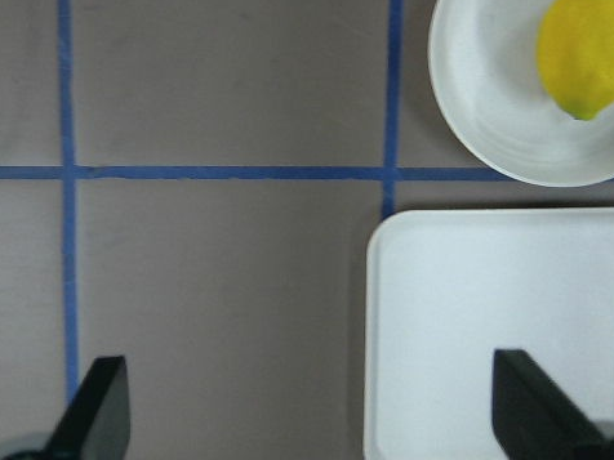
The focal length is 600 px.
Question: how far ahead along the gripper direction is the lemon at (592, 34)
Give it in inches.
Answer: 9.3 inches

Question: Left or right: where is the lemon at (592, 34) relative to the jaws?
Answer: Right

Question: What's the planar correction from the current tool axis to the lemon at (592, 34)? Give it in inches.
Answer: Right 7.8 inches, up 4.2 inches

